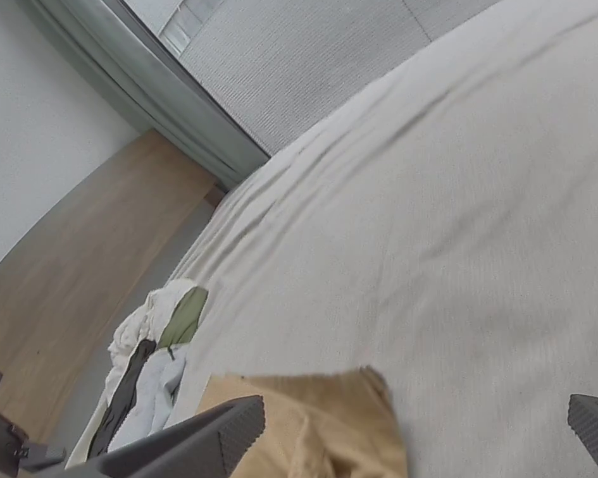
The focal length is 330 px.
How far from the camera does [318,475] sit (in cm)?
12.7

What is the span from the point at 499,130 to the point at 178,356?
1.792ft

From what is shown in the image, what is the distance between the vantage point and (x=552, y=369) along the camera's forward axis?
100 mm

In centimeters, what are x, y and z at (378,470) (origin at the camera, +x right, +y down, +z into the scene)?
(2.8, 10.2, 12.4)

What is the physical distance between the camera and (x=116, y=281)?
1.072 meters

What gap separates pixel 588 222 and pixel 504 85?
0.836 feet

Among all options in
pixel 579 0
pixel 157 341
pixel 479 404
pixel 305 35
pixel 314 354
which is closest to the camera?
pixel 479 404

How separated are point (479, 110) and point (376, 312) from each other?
24.9 centimetres

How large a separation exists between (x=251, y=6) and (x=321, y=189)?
3.809 feet

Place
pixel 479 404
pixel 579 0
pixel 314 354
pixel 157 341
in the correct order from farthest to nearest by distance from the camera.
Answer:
pixel 157 341
pixel 579 0
pixel 314 354
pixel 479 404

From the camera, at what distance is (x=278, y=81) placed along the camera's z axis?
1305mm

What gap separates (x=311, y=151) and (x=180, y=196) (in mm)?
747

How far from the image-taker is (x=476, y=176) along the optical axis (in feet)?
0.761

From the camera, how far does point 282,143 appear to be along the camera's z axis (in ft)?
4.616

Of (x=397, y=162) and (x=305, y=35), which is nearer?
(x=397, y=162)

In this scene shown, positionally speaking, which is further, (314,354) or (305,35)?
(305,35)

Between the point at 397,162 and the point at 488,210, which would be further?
the point at 397,162

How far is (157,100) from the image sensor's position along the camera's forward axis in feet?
4.239

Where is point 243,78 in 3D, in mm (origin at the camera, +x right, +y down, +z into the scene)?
(-267, -672, 1365)

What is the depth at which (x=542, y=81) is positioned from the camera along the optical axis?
0.243 metres

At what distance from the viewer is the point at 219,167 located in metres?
1.456

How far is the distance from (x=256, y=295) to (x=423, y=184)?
258mm

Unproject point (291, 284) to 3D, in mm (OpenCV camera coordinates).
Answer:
(-9, 50, 376)
